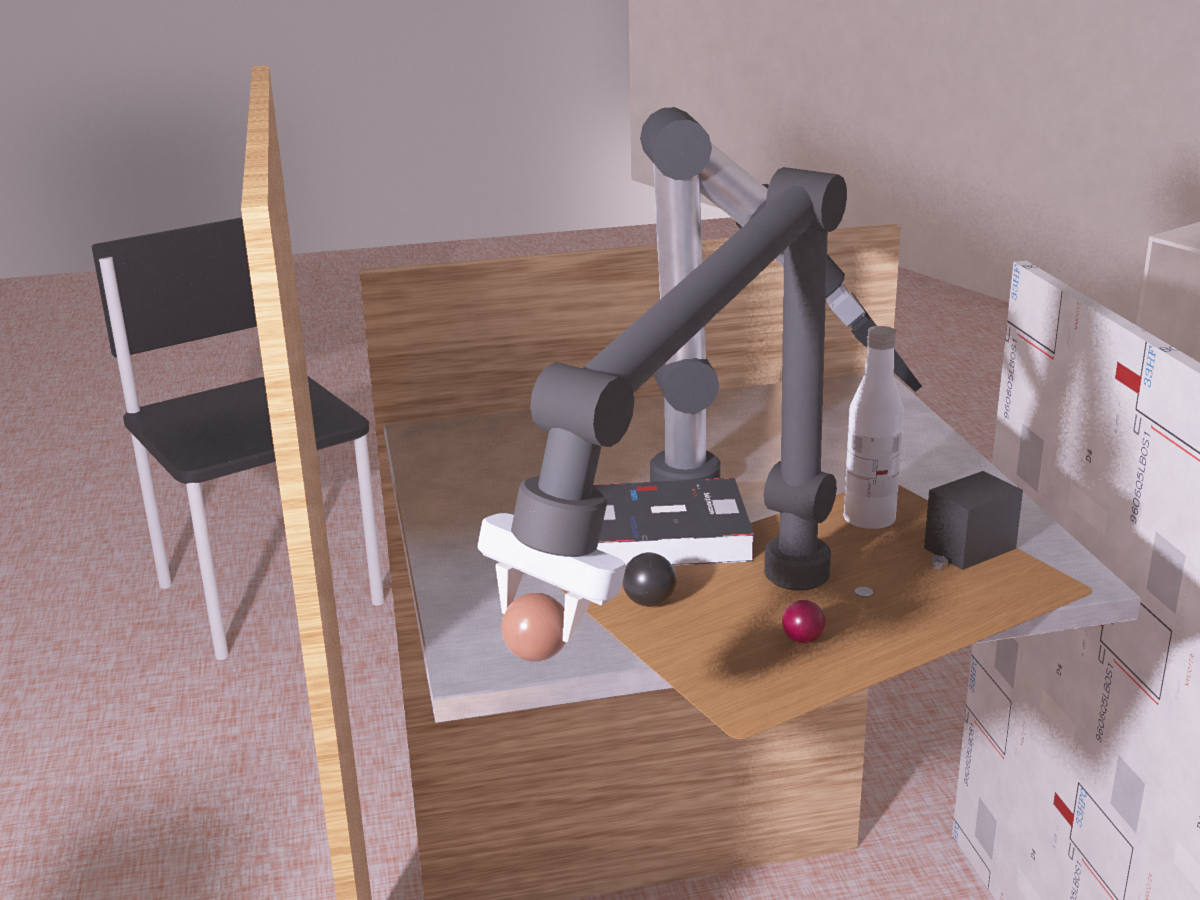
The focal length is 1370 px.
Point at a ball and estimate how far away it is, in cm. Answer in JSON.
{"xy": [534, 627], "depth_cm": 106.2}
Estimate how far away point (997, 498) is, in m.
1.483
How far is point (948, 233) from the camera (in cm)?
517.9
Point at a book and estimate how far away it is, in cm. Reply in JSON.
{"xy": [677, 521], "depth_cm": 153.8}
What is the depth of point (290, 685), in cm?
292.3
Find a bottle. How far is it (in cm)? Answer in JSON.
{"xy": [874, 438], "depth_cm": 153.3}
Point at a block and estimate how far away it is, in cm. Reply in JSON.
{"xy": [973, 519], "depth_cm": 147.0}
